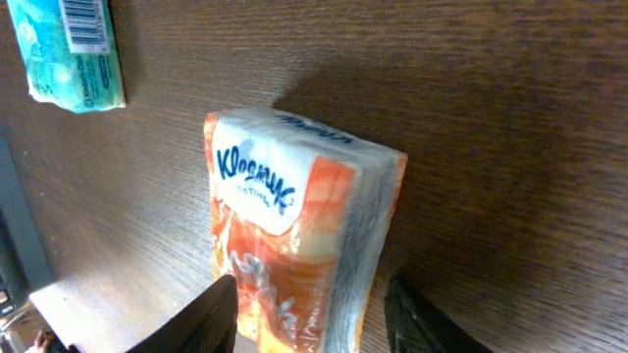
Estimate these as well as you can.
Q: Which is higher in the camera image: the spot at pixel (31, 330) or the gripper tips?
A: The gripper tips
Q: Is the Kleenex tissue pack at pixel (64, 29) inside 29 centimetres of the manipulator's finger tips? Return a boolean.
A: True
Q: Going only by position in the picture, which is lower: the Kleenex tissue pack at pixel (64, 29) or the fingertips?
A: The fingertips
